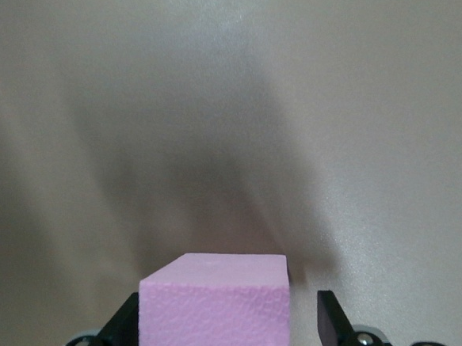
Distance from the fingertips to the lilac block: 0.060 m.
